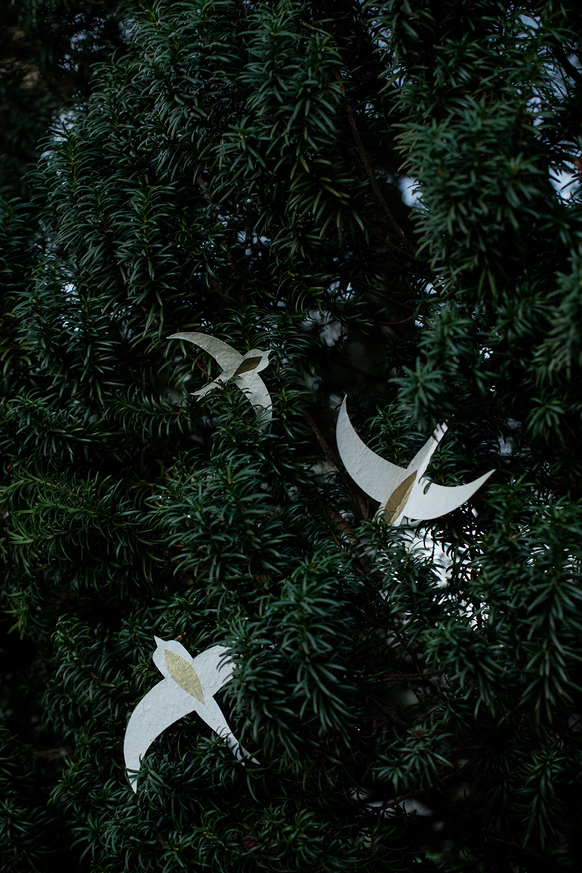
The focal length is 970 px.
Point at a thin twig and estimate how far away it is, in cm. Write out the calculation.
Position in the image: (372, 176)
Edge pixels: (335, 72), (412, 257)
Apparent span = sqrt((412 - 335)^2 + (257 - 72)^2) = 200 px
True span: about 17.3 cm
Distance from the camera = focal length * true span / apparent span = 970 * 17.3 / 200 = 83.9 cm
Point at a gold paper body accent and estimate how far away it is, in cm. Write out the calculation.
Position in the image: (183, 675)
Edge pixels: (165, 649), (203, 701)
Apparent span = sqrt((203 - 165)^2 + (701 - 649)^2) = 64 px
True span: about 5.1 cm
Distance from the camera = focal length * true span / apparent span = 970 * 5.1 / 64 = 77.3 cm
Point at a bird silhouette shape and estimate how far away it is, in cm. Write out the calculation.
Position in the image: (400, 479)
Edge pixels: (337, 444), (459, 505)
Apparent span = sqrt((459 - 337)^2 + (505 - 444)^2) = 136 px
True span: about 10.9 cm
Distance from the camera = focal length * true span / apparent span = 970 * 10.9 / 136 = 77.7 cm
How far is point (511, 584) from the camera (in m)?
0.69
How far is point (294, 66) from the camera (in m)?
0.74
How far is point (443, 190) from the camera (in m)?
0.68
